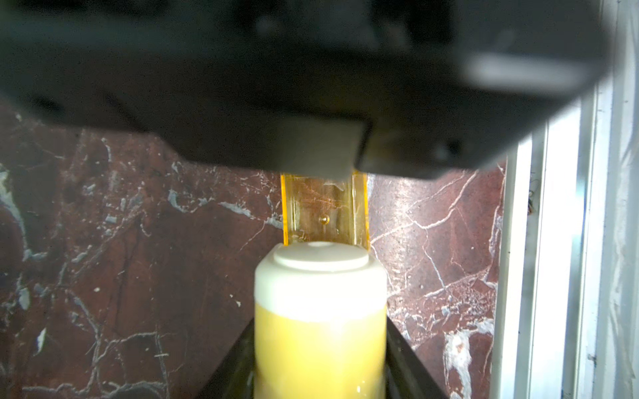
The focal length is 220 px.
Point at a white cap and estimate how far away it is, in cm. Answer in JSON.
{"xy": [318, 281], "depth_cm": 6.4}
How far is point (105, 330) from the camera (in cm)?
14.6
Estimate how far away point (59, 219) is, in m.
0.147
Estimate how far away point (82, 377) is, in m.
0.146
